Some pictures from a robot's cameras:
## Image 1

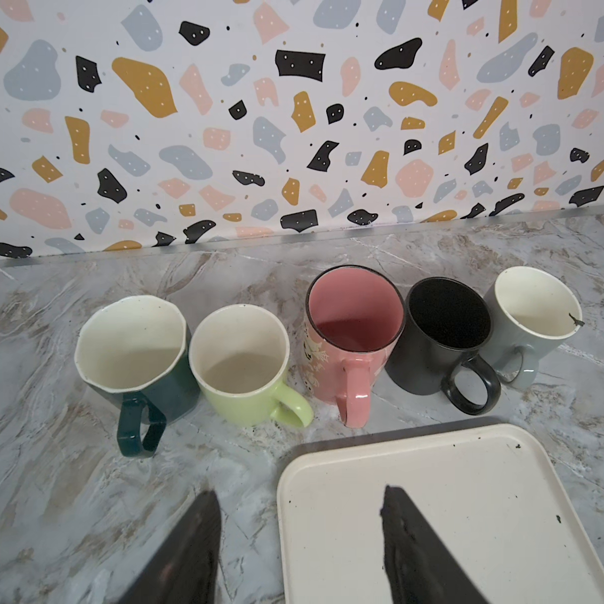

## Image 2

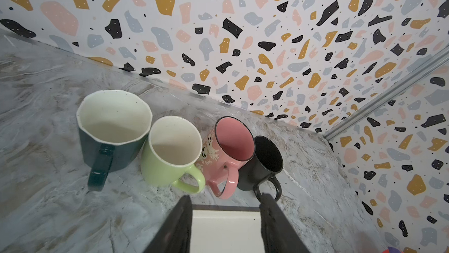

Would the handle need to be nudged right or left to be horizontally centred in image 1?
right
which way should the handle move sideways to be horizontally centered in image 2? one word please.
right
